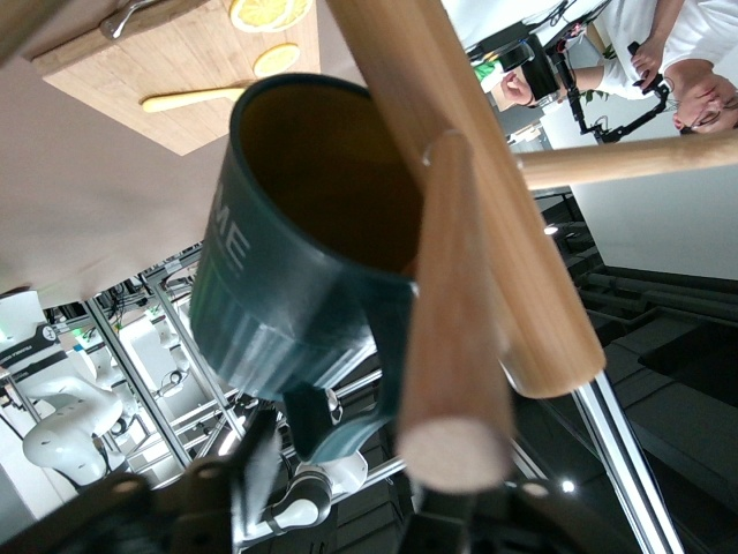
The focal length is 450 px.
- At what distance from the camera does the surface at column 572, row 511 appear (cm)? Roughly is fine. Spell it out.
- ten centimetres
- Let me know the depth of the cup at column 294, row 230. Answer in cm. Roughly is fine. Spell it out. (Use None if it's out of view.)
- eleven centimetres
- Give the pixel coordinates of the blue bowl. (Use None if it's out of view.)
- None
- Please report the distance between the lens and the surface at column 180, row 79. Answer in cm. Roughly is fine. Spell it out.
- forty-five centimetres
